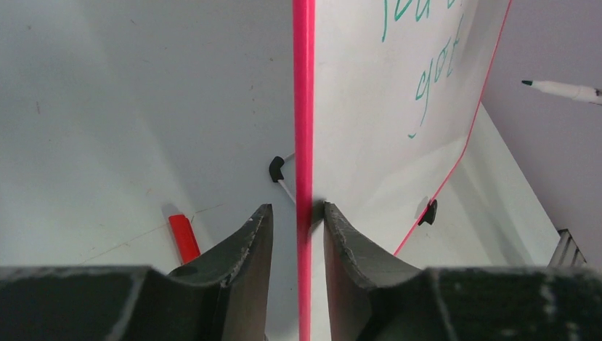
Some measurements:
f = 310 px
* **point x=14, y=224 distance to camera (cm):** 18
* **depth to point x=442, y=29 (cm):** 20
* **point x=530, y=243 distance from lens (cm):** 57
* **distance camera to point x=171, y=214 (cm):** 24
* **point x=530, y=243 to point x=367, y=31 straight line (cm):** 63
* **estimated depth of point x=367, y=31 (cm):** 13
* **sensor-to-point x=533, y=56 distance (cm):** 68
